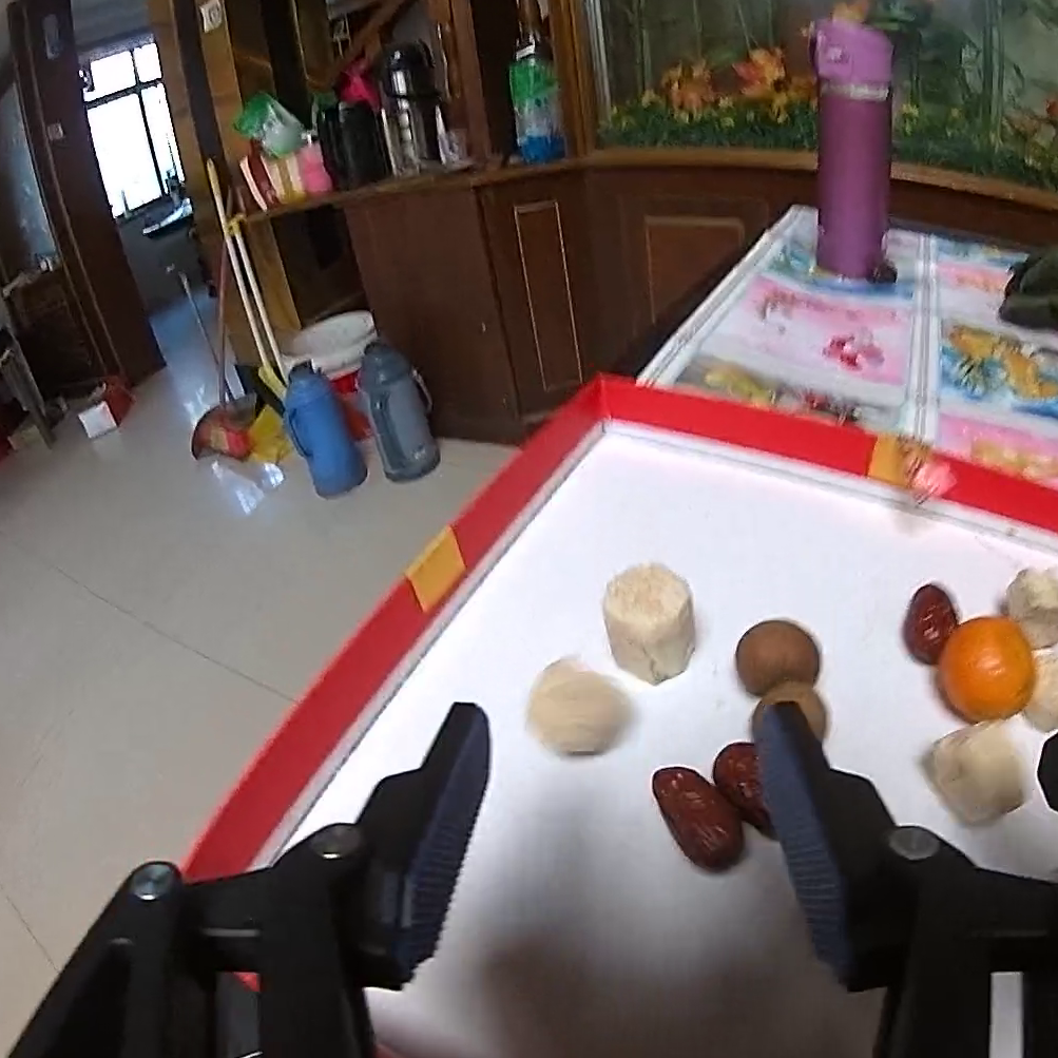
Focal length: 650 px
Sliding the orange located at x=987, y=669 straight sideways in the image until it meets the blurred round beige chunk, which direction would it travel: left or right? left
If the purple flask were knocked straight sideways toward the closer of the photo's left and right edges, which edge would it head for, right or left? right
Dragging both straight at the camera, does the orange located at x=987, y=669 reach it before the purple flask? yes
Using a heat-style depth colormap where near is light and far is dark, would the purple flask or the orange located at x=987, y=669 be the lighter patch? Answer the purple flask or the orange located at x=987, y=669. the orange
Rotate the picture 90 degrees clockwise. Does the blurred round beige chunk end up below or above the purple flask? above
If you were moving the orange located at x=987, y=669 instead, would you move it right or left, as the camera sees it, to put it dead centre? left
